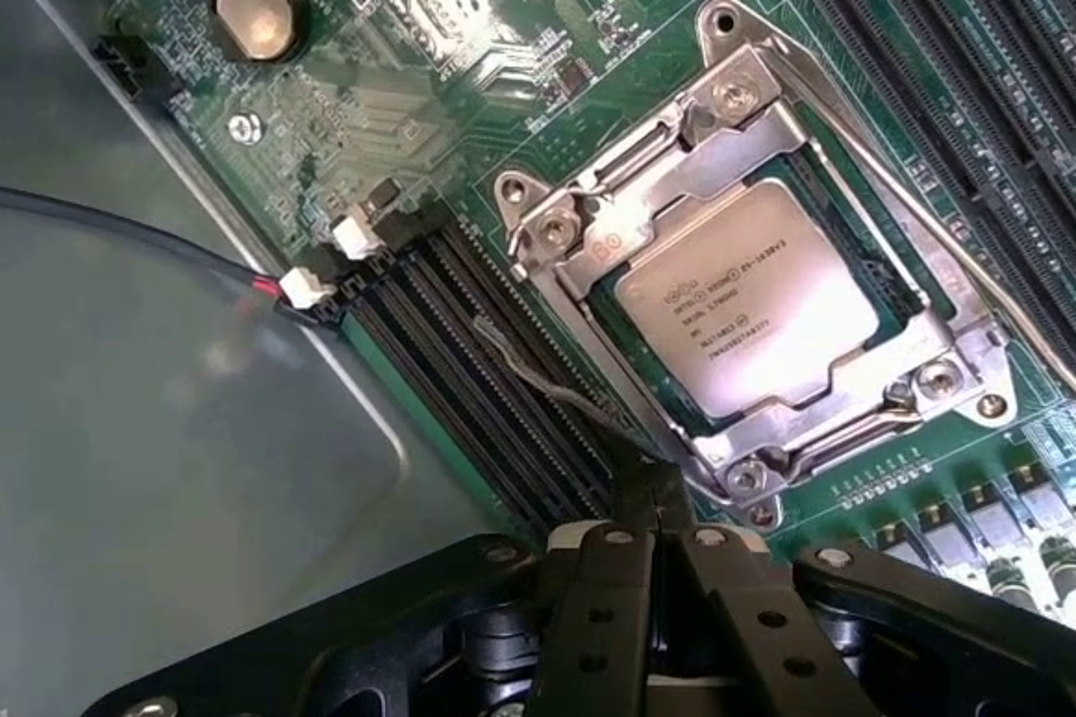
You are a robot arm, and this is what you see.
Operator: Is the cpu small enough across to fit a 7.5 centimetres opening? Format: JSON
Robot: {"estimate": true}
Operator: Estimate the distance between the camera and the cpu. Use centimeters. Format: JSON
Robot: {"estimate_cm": 14.9}
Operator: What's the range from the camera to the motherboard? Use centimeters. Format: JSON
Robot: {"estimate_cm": 15.4}
